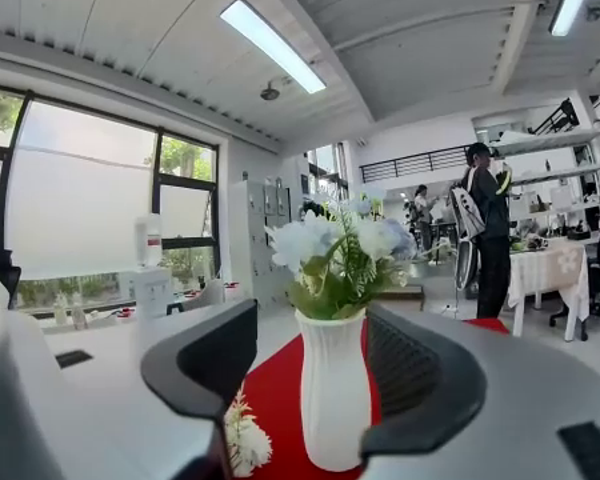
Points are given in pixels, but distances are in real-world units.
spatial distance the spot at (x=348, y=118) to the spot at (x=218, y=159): 223 centimetres
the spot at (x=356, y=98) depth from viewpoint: 203 centimetres
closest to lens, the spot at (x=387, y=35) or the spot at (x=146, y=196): the spot at (x=387, y=35)
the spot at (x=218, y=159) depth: 295 centimetres
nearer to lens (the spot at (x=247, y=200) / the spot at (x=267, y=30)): the spot at (x=267, y=30)
